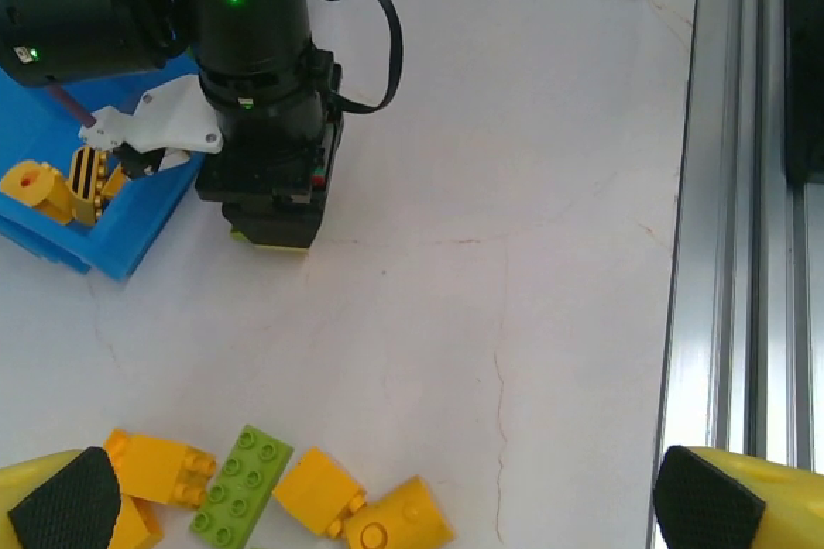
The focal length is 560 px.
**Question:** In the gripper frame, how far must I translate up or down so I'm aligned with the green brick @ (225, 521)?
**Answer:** Down 18.0 centimeters.

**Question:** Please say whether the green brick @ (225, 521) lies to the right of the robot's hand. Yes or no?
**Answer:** No.

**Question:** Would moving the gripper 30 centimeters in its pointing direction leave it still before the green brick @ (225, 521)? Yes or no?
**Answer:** No.

